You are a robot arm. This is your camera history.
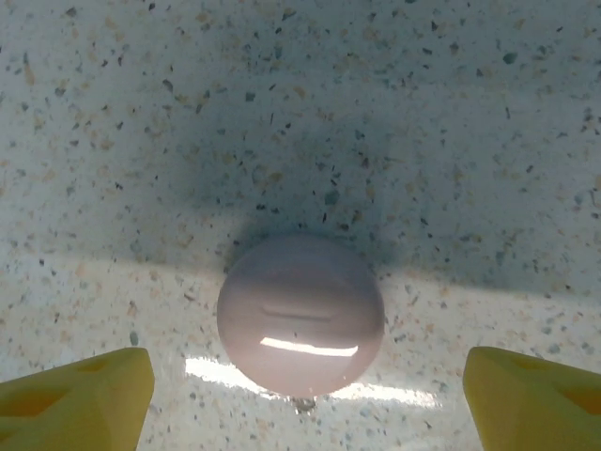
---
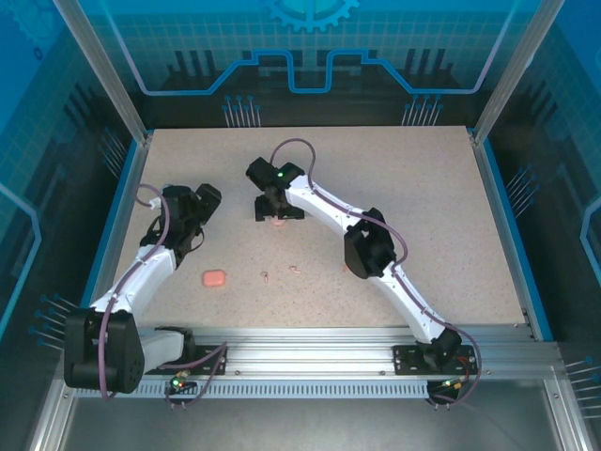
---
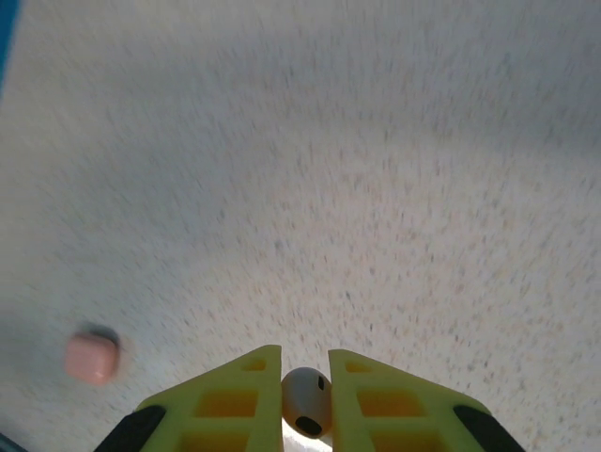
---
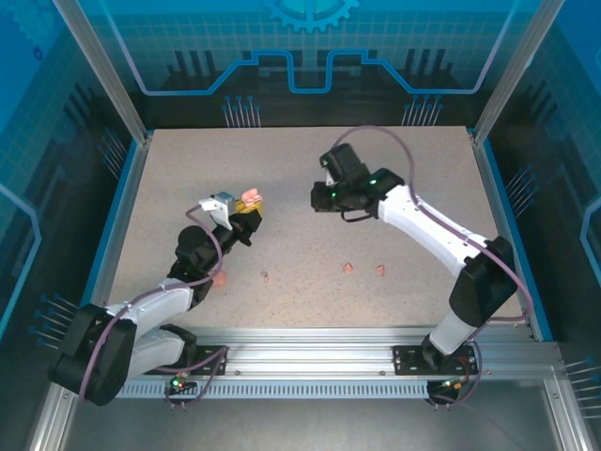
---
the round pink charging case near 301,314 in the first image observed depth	11 centimeters
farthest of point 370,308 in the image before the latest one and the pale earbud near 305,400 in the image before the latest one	point 370,308 in the image before the latest one
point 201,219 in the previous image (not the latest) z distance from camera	35 centimeters
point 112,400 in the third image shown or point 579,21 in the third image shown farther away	point 112,400 in the third image shown
